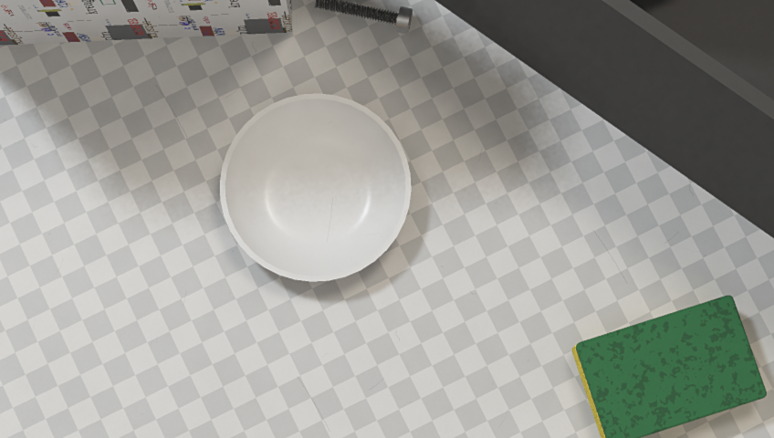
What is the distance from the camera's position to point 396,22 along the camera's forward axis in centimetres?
90.5

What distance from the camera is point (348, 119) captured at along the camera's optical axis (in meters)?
0.896

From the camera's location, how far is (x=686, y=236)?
0.900 metres

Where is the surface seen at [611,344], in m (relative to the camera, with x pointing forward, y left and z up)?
(0.864, -0.122, -0.068)

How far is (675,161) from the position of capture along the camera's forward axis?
0.893 meters

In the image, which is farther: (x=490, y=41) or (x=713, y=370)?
(x=490, y=41)

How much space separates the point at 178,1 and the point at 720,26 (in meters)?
0.311

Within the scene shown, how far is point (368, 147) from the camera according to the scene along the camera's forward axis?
2.948ft

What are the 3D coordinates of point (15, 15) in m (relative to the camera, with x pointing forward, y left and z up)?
(0.862, 0.202, 0.110)

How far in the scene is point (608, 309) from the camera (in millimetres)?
893

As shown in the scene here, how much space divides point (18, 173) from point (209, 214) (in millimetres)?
111

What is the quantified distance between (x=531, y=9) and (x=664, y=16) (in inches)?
5.00

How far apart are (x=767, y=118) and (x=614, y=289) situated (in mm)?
183

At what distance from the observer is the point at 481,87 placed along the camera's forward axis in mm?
914

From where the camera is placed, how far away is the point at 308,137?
0.903 meters
